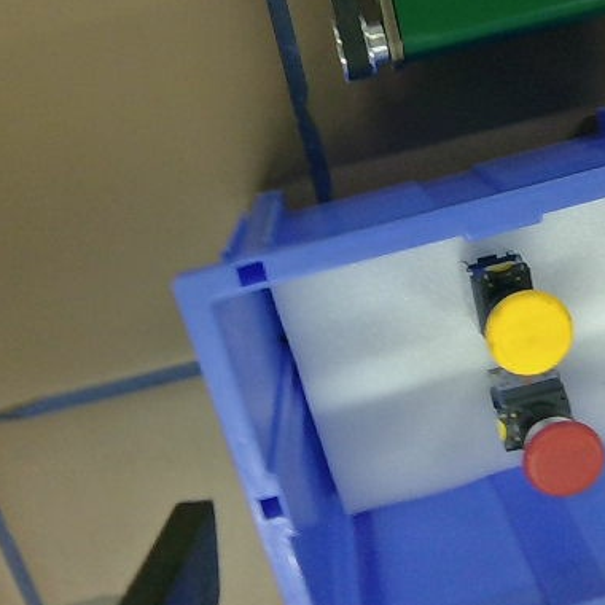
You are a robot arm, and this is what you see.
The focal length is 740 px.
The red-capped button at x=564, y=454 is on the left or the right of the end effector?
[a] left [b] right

[b] right

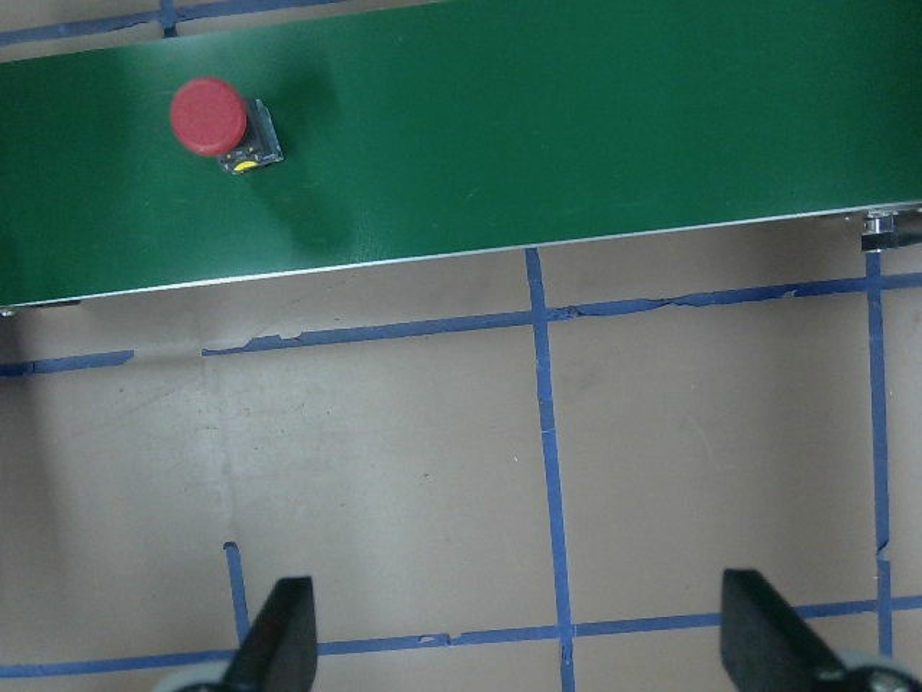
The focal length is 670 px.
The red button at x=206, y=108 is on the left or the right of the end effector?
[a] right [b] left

[b] left

